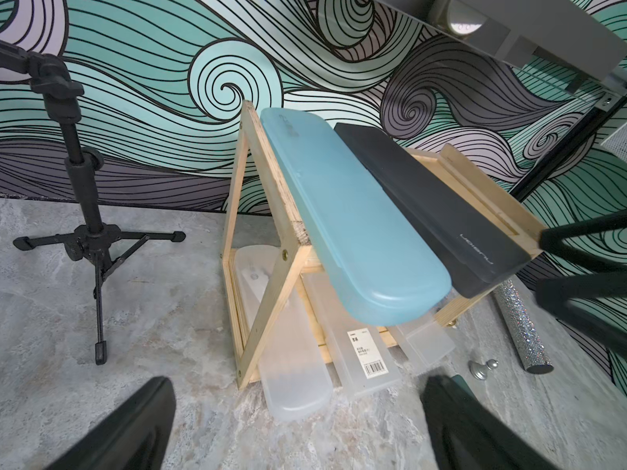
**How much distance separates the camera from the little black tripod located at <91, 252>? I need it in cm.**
27.1cm

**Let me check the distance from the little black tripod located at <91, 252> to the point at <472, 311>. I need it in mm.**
625mm

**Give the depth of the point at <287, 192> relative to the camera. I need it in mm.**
179mm

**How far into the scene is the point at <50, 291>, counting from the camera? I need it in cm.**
28.8cm

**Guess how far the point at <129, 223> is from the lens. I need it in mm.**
386mm

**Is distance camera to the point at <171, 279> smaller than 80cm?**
yes

